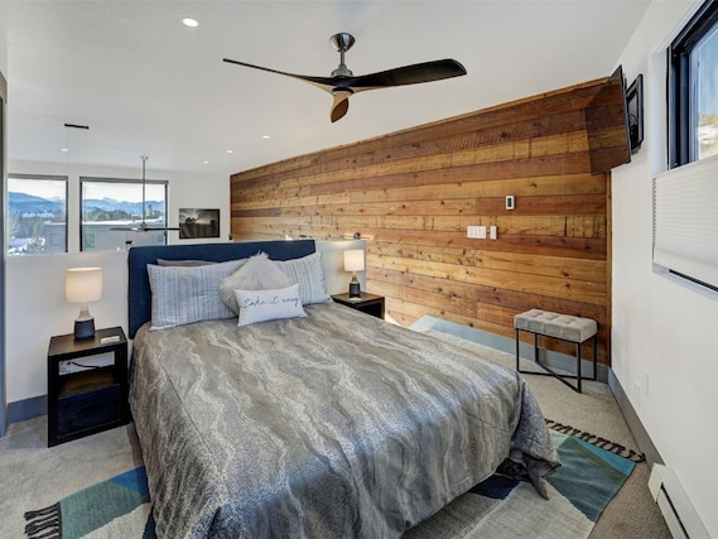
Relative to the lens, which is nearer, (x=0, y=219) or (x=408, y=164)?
(x=0, y=219)

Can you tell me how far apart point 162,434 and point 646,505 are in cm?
224

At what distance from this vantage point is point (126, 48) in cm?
259

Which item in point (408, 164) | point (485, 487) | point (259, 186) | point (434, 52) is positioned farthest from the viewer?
point (259, 186)

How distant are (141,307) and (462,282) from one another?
3140 mm

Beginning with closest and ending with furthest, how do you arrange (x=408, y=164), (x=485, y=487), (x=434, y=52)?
(x=485, y=487)
(x=434, y=52)
(x=408, y=164)

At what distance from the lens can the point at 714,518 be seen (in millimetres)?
1565

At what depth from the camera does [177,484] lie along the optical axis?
130 cm

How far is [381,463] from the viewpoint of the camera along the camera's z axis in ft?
4.63

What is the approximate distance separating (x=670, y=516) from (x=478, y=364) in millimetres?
989

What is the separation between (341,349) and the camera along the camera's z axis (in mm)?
2273

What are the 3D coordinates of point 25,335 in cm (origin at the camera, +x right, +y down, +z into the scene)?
(-224, 44, 257)

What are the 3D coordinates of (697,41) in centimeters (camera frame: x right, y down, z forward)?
(159, -108, 194)

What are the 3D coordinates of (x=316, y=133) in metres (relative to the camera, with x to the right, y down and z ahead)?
(-0.55, -1.74, 5.05)

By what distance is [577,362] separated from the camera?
3284 millimetres

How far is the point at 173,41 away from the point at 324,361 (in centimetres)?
224

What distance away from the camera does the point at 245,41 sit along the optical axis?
2.51m

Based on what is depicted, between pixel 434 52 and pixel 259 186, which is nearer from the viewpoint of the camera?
pixel 434 52

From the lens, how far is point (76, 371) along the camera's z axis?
2674 millimetres

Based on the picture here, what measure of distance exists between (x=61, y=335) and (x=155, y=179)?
6.58m

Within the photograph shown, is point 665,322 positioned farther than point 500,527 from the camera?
Yes

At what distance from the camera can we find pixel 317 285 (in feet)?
11.5

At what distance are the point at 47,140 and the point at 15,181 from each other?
267cm
